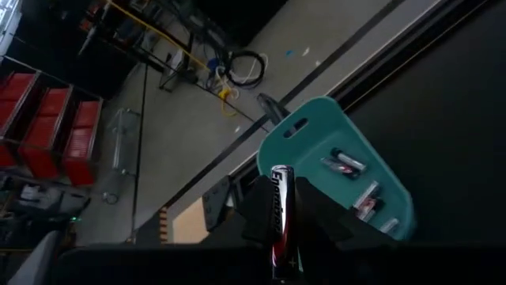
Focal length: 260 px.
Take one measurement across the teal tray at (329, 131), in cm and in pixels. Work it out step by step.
Real size ≈ 14.2 cm
Edge pixels: (276, 126), (406, 189)
Size in pixels = √((406 − 276)² + (189 − 126)²) = 144 px
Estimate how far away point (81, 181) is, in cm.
271.8
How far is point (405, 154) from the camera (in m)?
0.24
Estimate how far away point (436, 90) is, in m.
0.25
